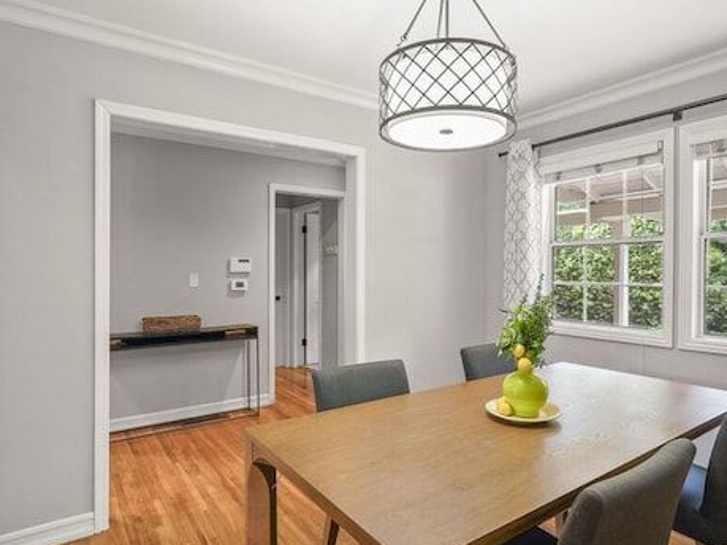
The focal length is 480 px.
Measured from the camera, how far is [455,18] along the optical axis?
2.28 meters

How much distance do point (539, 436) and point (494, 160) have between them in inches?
112

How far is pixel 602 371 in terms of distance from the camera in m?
2.43

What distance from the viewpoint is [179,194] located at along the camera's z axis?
4.25 meters

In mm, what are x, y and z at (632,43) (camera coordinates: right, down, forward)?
(1434, -1215, 2472)

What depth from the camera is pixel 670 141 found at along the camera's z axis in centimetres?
278

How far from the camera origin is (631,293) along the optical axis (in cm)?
309

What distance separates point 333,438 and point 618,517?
0.89 meters

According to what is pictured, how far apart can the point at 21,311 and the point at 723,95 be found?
371 cm

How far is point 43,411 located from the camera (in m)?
2.37

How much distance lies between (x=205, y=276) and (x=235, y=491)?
2.06 meters

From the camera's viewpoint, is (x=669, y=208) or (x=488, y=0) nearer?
(x=488, y=0)

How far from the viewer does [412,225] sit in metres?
3.56

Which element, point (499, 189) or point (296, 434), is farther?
point (499, 189)

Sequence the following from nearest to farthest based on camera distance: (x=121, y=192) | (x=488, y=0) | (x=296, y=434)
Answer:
(x=296, y=434), (x=488, y=0), (x=121, y=192)

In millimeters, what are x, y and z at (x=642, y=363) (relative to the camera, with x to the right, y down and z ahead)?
(1767, 576, 2911)

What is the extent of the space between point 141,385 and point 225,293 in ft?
3.28

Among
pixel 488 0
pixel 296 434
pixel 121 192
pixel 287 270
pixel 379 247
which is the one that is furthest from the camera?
pixel 287 270

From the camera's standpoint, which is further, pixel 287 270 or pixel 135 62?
pixel 287 270

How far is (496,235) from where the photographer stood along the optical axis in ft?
12.8

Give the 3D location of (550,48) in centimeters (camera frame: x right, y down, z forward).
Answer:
(102, -122, 258)

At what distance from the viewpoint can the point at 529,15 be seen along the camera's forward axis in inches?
88.1

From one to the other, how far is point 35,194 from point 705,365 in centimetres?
359
